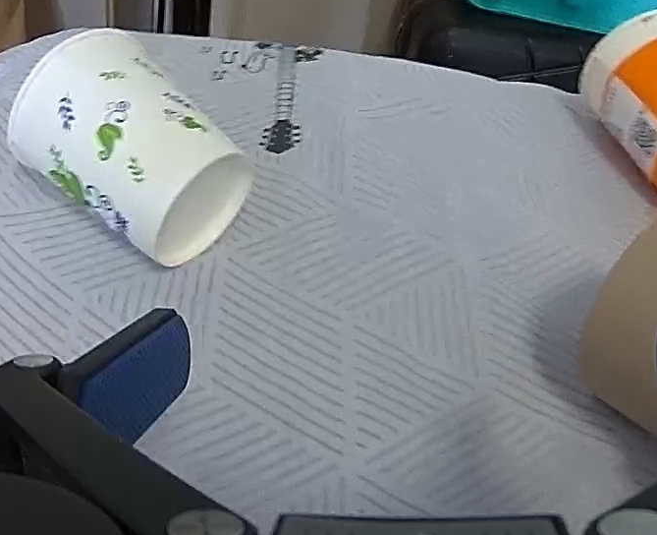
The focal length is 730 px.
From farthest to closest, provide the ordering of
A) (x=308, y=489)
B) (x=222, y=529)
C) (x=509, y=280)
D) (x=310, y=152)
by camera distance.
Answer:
(x=310, y=152) > (x=509, y=280) > (x=308, y=489) > (x=222, y=529)

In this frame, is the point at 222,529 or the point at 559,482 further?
the point at 559,482

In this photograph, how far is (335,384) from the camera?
259 mm

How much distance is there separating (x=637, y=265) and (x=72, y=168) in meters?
0.203

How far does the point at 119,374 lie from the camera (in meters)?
0.119

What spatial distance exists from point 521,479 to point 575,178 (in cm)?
18.4

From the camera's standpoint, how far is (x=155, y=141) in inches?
9.99

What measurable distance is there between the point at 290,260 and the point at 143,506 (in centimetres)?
22.9

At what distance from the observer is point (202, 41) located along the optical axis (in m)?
0.397

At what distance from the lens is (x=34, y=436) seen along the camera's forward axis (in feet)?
0.267

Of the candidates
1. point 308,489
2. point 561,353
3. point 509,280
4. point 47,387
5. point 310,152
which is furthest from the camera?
point 310,152

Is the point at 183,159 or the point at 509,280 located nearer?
the point at 183,159

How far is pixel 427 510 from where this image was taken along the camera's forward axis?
22.8 cm

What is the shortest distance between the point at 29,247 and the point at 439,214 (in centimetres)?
17.8

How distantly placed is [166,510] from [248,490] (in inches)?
6.43

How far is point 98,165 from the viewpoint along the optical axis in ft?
0.840

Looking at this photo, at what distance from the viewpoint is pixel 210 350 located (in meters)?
0.261

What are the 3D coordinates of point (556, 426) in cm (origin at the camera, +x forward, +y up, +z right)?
(25.7, -6.0, 8.2)

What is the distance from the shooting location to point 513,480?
0.239m

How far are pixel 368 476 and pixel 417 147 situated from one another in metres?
0.183

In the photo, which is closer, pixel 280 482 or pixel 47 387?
pixel 47 387

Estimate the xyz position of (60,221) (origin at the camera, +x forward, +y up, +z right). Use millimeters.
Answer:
(290, 16, -111)

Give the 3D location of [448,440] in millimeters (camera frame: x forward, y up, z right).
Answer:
(248, -61, 40)
